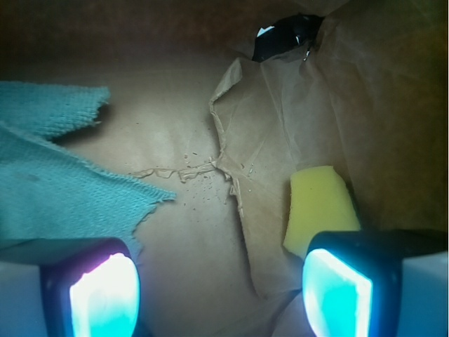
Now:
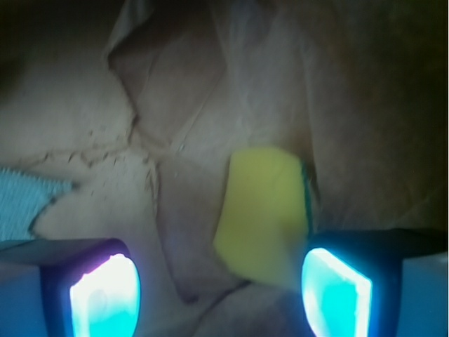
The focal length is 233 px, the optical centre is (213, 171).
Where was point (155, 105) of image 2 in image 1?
[233, 139]
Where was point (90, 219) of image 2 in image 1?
[182, 225]
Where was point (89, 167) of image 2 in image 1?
[183, 183]
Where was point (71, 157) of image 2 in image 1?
[171, 174]
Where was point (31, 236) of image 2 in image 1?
[134, 238]
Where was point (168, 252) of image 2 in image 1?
[244, 256]
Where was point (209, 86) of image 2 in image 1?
[267, 129]
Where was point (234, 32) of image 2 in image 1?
[283, 94]
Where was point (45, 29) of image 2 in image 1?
[156, 82]
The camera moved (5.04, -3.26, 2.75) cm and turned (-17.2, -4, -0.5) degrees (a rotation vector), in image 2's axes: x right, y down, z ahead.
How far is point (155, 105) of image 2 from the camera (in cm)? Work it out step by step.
In image 1: (233, 139)
Lens distortion: small
With the camera's turn undone = (233, 139) rotated by (17.2, 4, 0.5) degrees = (253, 62)
Disparity in x = 253 − 155 = 98 px
Pixels from centre = 253 − 213 = 40 px
Depth = (focal length × move right − pixels from centre × move ahead) / disparity = (233 × 5.04 − 40 × 2.75) / 98 = (1174.32 − 110) / 98 = 1064.32 / 98 = 10.9 cm
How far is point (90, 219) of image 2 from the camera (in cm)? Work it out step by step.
In image 1: (182, 225)
Lens distortion: small
With the camera's turn undone = (182, 225) rotated by (17.2, 4, 0.5) degrees = (199, 154)
Disparity in x = 199 − 90 = 109 px
Pixels from centre = 199 − 213 = -14 px
Depth = (focal length × move right − pixels from centre × move ahead) / disparity = (233 × 5.04 − (-14) × 2.75) / 109 = (1174.32 − (-38.5)) / 109 = 1212.82 / 109 = 11.1 cm
